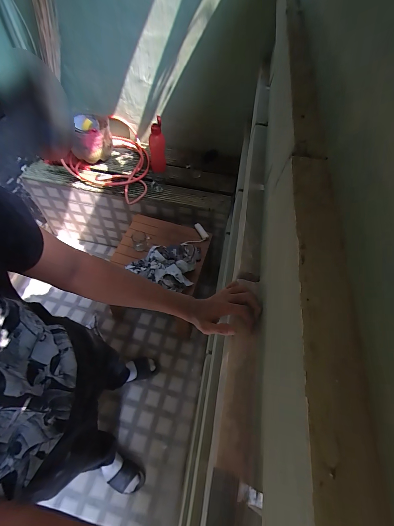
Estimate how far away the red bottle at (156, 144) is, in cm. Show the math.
Opposite edges: (157, 115), (162, 173)
True size: about 31.6 cm
Size in the image = sqrt((162 - 157)^2 + (173 - 115)^2) = 58 px
Focal length: about 250 px
Depth = focal length * true size / size in the image = 250 * 31.6 / 58 = 136.2 cm
